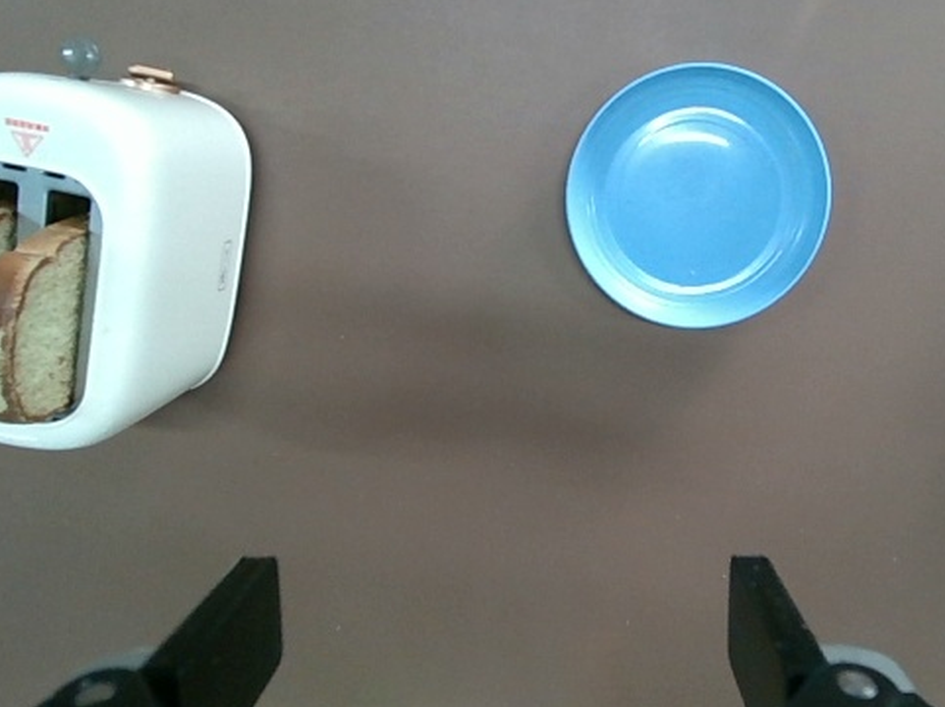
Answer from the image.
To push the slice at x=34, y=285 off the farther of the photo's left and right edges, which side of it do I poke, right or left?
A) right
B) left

B

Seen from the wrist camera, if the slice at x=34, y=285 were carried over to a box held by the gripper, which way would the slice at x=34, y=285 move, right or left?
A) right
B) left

A

